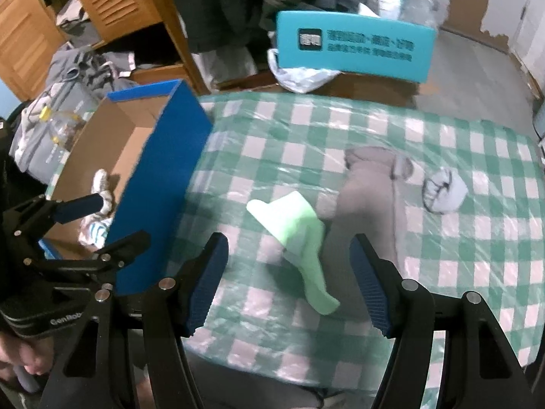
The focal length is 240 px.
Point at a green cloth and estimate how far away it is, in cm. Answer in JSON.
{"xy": [299, 233], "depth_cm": 28.6}
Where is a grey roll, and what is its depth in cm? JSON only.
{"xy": [368, 199], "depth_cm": 25.7}
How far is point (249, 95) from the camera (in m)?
0.39
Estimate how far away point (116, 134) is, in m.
0.39
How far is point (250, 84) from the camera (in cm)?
79.3
